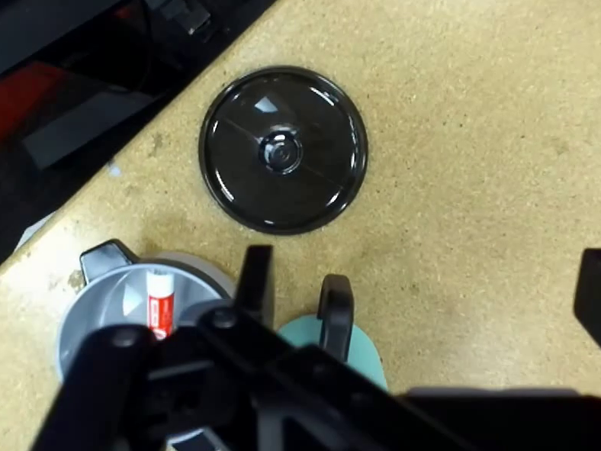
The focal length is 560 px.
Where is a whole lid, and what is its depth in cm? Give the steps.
Location: (318, 181)
Endpoints: (199, 151), (367, 151)
Span in pixels = 367 - 199 = 168 px
Real span ≈ 12.2 cm
Distance from the camera = focal length × real span / span in pixels = 560 × 12.2 / 168 = 40.7 cm
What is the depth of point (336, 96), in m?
0.401
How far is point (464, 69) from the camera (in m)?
0.407
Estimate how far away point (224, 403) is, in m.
0.116
